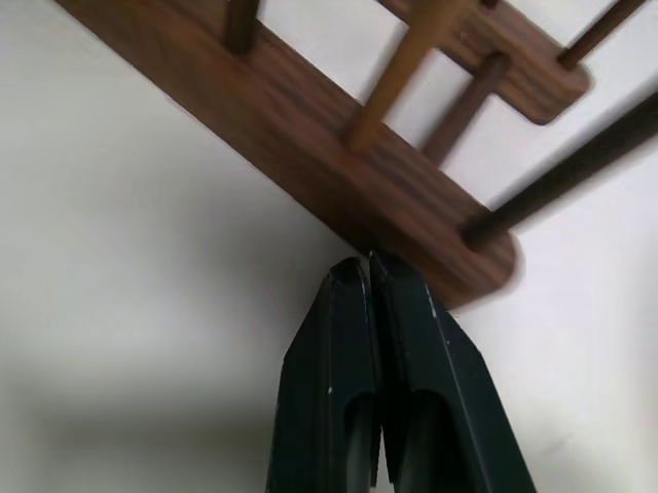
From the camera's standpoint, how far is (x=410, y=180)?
9.8 cm

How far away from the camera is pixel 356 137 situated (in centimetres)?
9.3

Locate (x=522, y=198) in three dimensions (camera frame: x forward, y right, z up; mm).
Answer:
(80, 39, 9)

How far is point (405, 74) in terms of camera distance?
76 mm

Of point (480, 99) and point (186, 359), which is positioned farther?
point (480, 99)

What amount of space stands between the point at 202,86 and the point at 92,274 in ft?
0.169

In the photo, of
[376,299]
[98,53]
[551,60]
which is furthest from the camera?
[551,60]

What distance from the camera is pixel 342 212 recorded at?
4.06 inches

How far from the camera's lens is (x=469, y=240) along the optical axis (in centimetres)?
9.5

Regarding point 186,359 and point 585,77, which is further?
point 585,77

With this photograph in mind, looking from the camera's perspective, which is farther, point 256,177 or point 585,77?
point 585,77

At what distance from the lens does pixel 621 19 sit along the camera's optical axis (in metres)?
0.142

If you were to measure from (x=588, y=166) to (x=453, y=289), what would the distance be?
0.138ft

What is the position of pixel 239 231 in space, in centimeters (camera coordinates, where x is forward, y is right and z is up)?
(10.5, -2.2, 0.3)

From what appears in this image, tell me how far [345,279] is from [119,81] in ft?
0.284

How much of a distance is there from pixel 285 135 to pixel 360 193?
22 millimetres

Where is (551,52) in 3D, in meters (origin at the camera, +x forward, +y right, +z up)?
(0.159, 0.089, 0.076)

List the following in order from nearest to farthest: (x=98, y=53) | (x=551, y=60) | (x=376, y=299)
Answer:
(x=376, y=299) → (x=98, y=53) → (x=551, y=60)

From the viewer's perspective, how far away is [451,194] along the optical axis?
100 mm

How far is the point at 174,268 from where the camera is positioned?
0.316ft

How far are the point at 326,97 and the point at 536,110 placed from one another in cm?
11.0

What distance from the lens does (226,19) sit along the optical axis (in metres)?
0.093

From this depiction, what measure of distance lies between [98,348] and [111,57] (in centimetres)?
8.1
